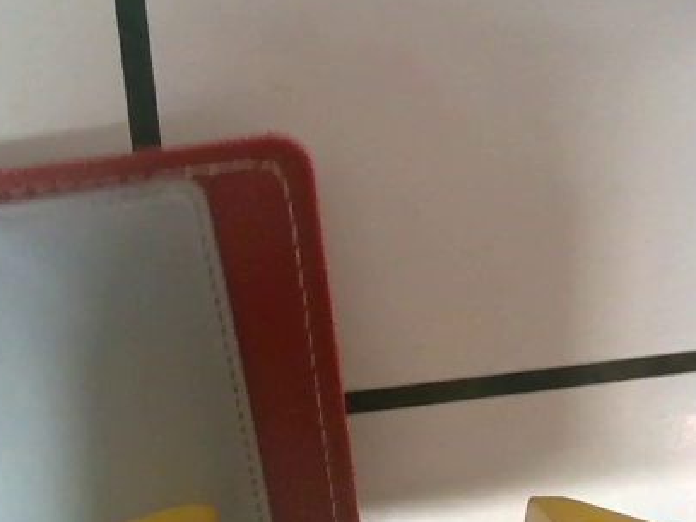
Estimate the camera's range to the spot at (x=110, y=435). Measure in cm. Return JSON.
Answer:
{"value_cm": 9.6}
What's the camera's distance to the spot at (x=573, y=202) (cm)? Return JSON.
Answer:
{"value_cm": 10.5}
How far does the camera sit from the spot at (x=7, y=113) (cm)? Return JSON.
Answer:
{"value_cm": 9.1}
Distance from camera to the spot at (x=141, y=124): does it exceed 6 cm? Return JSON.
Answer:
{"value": true}
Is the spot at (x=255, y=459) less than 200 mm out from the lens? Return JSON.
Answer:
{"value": true}
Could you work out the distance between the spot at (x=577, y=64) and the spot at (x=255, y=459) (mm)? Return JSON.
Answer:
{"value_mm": 77}
